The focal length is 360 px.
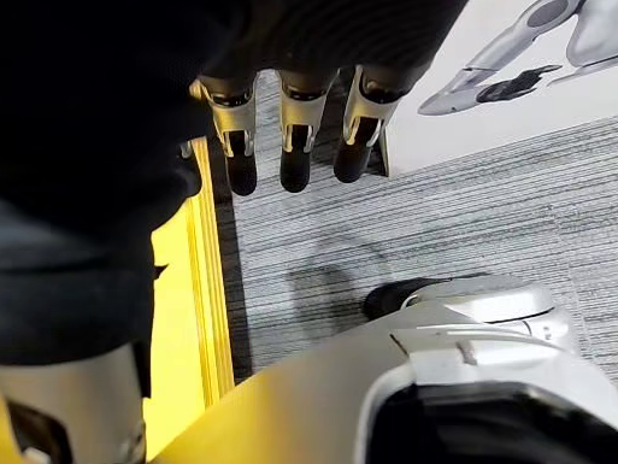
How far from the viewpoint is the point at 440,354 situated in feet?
0.299

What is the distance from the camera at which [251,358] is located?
0.622m

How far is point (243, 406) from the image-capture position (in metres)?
0.075

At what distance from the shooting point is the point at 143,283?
63 mm

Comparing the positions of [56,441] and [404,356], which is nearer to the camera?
[56,441]

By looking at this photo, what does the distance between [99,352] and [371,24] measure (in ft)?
0.245

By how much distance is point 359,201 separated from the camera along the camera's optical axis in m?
0.593

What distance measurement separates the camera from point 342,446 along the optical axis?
6.3 centimetres

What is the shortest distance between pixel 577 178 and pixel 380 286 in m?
0.289

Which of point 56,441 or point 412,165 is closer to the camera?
point 56,441

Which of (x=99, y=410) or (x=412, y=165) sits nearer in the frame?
(x=99, y=410)

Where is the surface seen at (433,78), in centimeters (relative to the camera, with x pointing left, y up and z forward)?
(-10.8, 13.5, 34.3)

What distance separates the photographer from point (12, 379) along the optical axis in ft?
0.182

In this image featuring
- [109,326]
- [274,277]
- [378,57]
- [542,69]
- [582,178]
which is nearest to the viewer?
[109,326]

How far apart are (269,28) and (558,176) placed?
0.570m

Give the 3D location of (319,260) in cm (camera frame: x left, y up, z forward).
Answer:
(-1.6, -4.9, 60.4)

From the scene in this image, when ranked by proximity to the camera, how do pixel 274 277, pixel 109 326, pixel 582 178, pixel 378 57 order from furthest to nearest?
pixel 274 277 → pixel 582 178 → pixel 378 57 → pixel 109 326

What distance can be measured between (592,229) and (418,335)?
20.61 inches

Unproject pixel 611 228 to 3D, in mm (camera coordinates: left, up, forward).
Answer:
(-377, 3, 497)

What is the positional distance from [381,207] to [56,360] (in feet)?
1.807

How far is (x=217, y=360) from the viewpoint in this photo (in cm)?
44.8

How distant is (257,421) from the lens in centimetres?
6.9

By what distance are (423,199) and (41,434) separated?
556 mm
